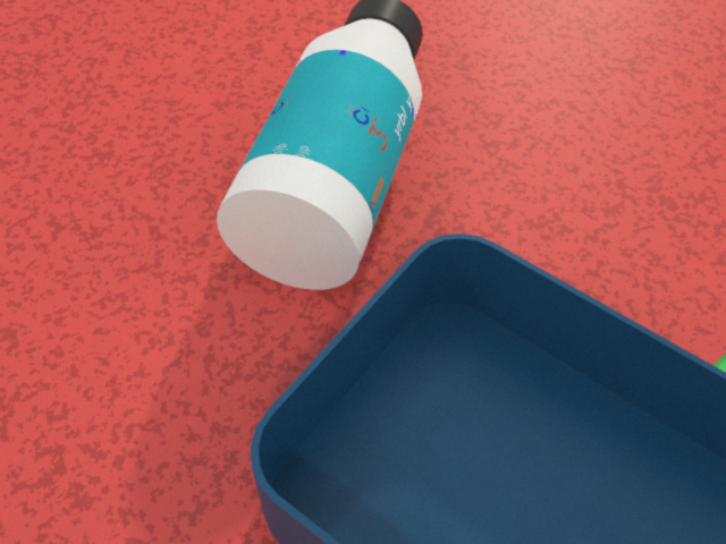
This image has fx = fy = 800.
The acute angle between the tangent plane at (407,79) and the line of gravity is 34°.
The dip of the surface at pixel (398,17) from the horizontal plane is 28°.
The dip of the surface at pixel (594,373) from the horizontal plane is 89°.
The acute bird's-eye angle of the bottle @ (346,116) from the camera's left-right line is 73°.
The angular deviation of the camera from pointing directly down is 36°.
